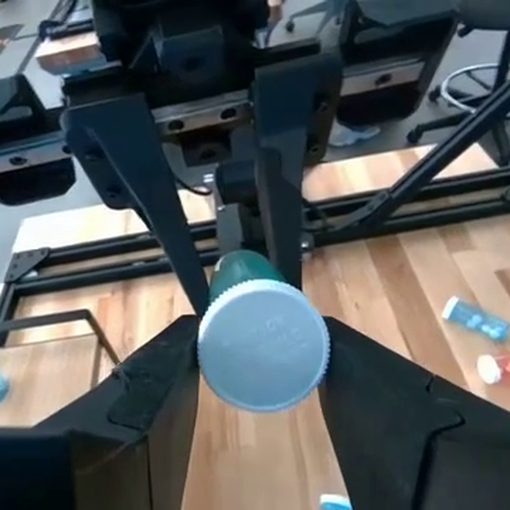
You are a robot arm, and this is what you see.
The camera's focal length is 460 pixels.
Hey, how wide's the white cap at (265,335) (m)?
Best guess: 0.026 meters.

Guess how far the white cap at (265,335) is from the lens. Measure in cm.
9.0 centimeters, roughly.

